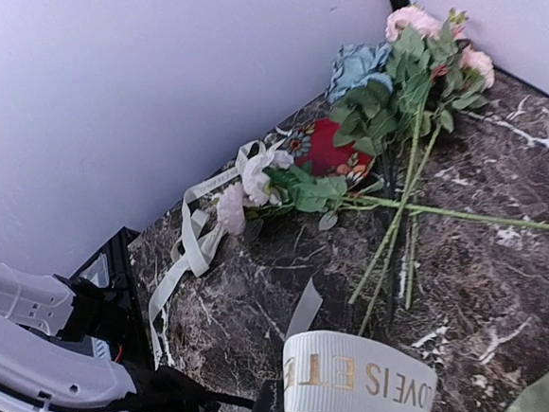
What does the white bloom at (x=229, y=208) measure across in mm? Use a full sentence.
In reality, the white bloom at (x=229, y=208) is 34 mm wide.

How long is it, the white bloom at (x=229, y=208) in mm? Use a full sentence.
A ruler laid along the white bloom at (x=229, y=208) would read about 64 mm.

